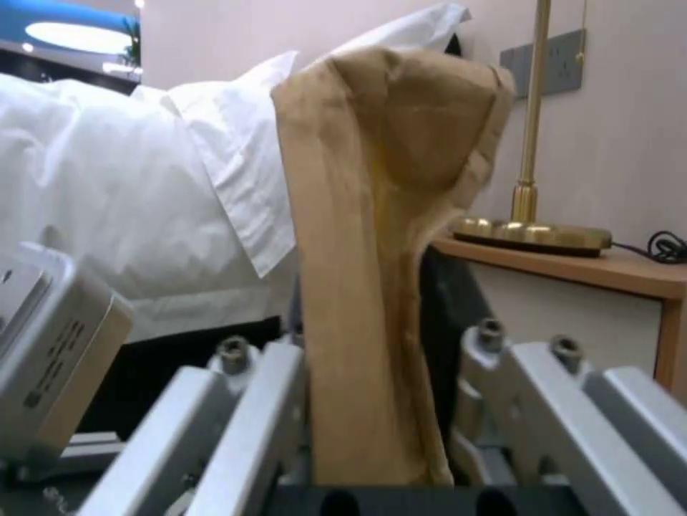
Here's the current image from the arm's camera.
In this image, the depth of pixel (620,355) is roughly 34.2 centimetres.
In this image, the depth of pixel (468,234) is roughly 54.7 centimetres.
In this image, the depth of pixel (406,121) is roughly 11.0 centimetres.
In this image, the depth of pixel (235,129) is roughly 44.9 centimetres.
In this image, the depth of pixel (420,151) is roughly 11.3 centimetres.
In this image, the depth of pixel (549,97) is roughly 75.2 centimetres.
